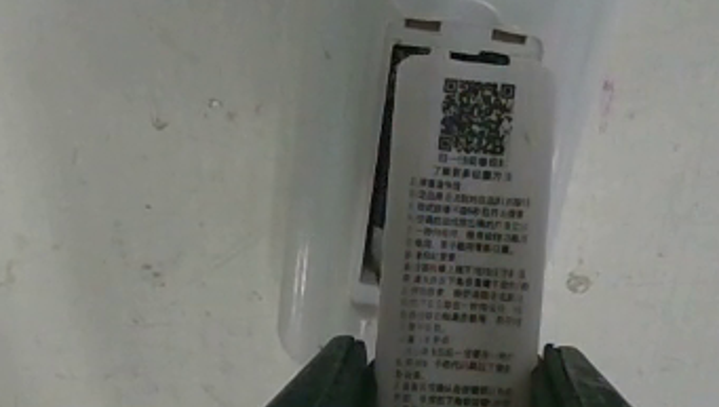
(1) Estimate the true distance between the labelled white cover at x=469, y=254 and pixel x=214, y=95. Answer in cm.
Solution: 6.3 centimeters.
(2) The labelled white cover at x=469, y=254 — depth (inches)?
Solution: 5.2 inches.
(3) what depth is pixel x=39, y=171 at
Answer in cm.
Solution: 17.9 centimeters.
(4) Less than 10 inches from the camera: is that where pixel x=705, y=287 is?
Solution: Yes.
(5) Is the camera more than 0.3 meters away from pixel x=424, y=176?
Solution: No.
